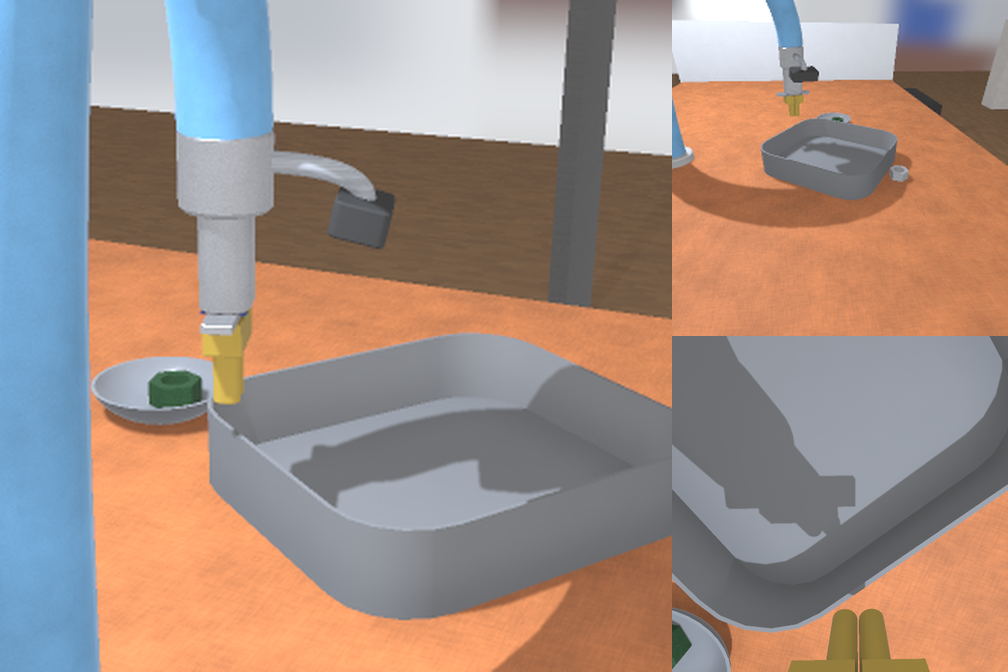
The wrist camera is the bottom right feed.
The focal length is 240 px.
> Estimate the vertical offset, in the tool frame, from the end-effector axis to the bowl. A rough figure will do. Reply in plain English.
To bring the jaws onto the bowl vertically in the wrist view, the gripper should travel 11 centimetres down.
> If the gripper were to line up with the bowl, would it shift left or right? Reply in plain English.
Relative to the gripper, the bowl is on the left.
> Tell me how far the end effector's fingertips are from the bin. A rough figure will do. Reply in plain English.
The bin sits 12 centimetres from the gripper's fingertips.
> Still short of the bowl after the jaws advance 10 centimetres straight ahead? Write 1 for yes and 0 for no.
0
